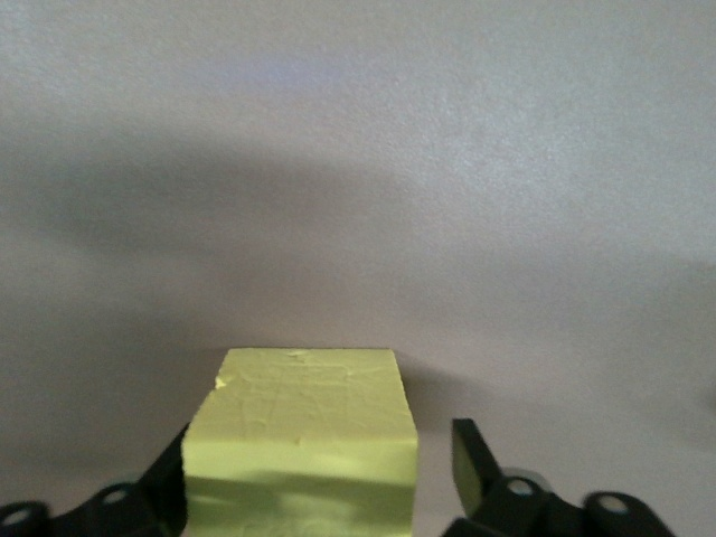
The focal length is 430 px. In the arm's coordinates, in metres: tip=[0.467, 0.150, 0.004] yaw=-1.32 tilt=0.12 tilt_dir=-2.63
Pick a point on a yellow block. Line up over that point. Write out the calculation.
Yellow block: at (299, 441)
Spot straight below the gripper: (332, 427)
Error right in the picture ≈ -0.008 m
Error up in the picture ≈ 0.027 m (as if seen from straight overhead; perspective puts the point's pixel below the landing spot)
Picture right, in the arm's axes = (cos(yaw), sin(yaw)) = (cos(-1.32), sin(-1.32)) = (0.248, -0.969)
Picture up, in the arm's axes = (-sin(yaw), cos(yaw)) = (0.969, 0.248)
Move = error right * picture right + error up * picture up = -0.008 * (0.248, -0.969) + 0.027 * (0.969, 0.248) = (0.024, 0.014) m
Target = tip + move = (0.467, 0.150) + (0.024, 0.014) = (0.491, 0.164) m
Length of the move = sqrt(0.024^2 + 0.014^2) = 0.028 m
Lined up already (within 0.02 m)? 0.028 >= 0.02, so no
